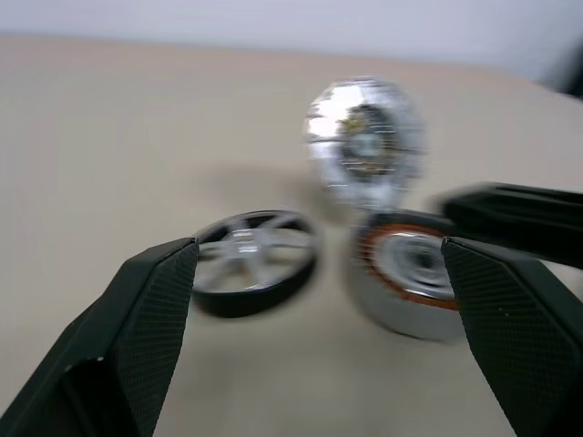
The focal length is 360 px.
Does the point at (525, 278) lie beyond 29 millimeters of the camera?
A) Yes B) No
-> A
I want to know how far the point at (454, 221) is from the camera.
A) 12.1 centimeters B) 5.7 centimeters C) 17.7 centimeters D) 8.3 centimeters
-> C
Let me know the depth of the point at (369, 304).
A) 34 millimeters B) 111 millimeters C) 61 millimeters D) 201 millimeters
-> D
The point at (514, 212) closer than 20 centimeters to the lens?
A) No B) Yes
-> B
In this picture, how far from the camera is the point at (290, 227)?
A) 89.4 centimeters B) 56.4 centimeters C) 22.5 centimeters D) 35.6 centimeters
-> C
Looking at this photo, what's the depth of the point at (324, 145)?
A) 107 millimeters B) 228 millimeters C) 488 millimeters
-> B
